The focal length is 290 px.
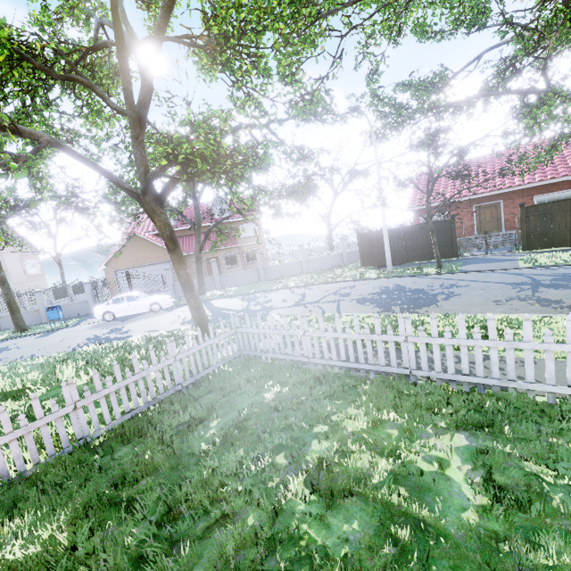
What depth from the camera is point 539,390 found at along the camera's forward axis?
3.82m

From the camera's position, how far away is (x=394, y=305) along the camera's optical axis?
10.2m

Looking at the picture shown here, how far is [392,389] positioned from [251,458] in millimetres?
2443

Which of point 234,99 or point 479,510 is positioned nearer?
point 479,510

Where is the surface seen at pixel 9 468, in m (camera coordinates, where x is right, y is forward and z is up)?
(-3.79, 3.92, -2.51)

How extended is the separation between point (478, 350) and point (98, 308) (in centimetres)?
1931

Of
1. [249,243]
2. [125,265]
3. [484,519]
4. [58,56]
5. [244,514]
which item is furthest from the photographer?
[249,243]

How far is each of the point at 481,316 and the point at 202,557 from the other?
8052 millimetres

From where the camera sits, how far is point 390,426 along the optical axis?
148 inches

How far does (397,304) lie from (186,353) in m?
7.46

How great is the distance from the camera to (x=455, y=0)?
24.0ft

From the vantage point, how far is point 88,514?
2.93 m

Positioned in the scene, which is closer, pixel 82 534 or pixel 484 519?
pixel 484 519

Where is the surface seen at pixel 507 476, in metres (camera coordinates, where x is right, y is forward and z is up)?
(2.13, 2.75, -1.84)

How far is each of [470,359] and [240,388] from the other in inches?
170

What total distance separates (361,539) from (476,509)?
3.46 ft

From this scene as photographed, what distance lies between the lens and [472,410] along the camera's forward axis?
3.71 meters

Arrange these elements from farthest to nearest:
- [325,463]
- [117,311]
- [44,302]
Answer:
[44,302], [117,311], [325,463]

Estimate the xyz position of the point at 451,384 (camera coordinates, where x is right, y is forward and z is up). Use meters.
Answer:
(2.60, 4.46, -1.54)

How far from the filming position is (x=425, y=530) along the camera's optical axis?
2404mm

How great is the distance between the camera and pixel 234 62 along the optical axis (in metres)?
8.16

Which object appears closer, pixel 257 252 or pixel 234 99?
pixel 234 99

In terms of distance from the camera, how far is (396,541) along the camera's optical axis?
236cm
